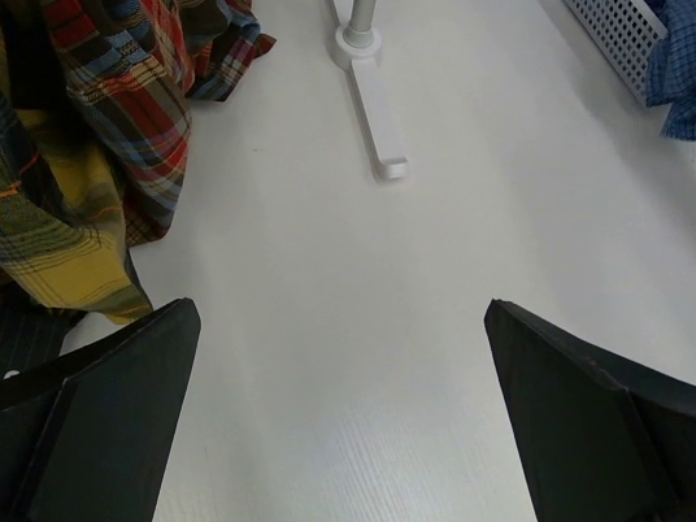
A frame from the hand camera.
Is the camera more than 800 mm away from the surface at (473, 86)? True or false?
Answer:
False.
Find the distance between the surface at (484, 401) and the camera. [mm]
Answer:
462
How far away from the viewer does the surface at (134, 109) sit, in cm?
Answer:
25.8
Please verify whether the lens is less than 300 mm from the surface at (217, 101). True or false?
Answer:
False.
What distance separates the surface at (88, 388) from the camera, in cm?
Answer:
8.8
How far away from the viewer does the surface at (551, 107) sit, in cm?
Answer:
61.8
